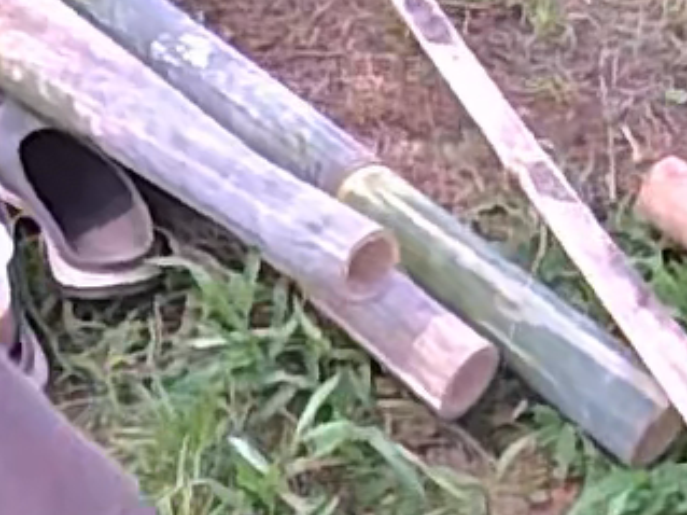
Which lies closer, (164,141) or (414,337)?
(414,337)

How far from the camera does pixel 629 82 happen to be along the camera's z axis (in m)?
1.199

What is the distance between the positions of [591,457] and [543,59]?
542mm

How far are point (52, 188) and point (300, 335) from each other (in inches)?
10.44

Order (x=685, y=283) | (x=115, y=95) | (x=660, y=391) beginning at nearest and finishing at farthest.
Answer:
(x=660, y=391) < (x=685, y=283) < (x=115, y=95)

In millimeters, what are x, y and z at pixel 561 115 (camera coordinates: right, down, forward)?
(210, -138, 1149)

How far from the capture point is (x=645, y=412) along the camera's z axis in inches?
31.34

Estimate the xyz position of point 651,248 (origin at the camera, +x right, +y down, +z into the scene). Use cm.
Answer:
(24.8, -0.7, 95.5)

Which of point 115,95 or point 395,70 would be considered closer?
point 115,95

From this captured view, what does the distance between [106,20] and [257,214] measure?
387 mm

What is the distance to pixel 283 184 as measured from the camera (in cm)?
88.0

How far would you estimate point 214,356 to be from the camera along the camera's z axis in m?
0.907

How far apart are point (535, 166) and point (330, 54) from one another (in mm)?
294

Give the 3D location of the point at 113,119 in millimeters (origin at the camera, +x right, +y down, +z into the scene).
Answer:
(-183, -110, 981)

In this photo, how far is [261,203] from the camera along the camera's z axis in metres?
0.880

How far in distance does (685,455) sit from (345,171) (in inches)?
14.45

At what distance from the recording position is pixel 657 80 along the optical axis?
1202 millimetres

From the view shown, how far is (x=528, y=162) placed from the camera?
1.019 m

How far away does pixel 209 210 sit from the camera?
0.927 m

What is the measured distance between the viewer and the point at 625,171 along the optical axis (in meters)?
1.066

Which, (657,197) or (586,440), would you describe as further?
(657,197)

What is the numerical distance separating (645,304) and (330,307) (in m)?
0.232

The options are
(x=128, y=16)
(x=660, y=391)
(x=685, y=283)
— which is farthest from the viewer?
(x=128, y=16)
